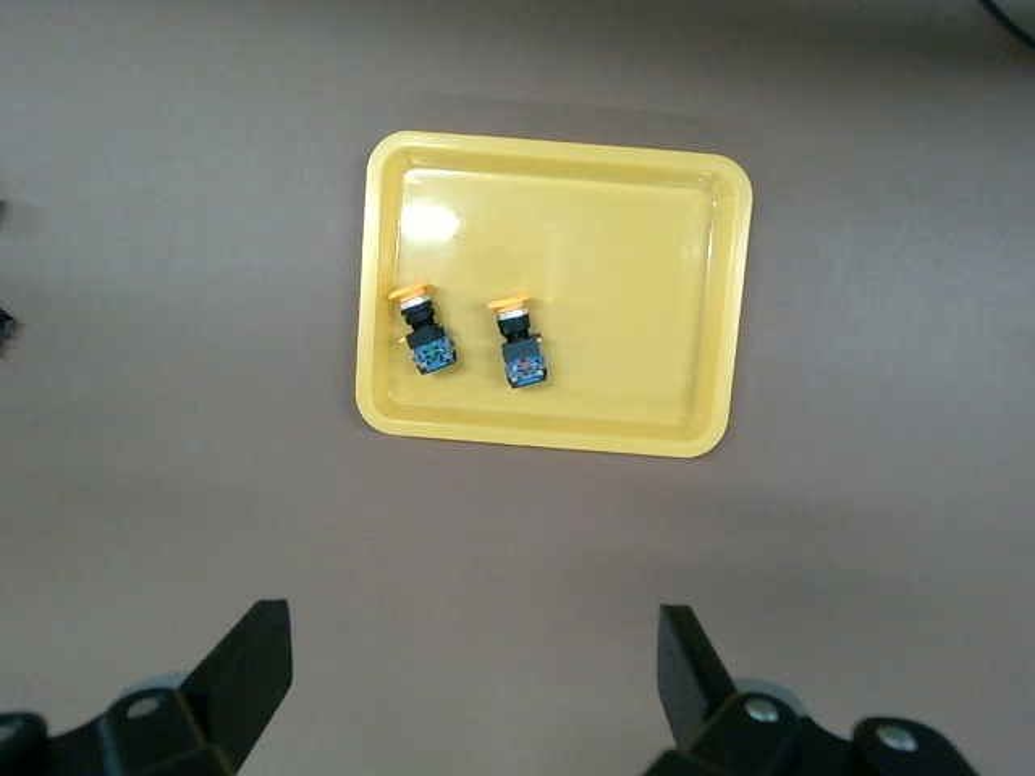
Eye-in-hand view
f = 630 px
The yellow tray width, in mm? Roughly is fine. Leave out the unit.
333
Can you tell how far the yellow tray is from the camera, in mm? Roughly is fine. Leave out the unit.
570
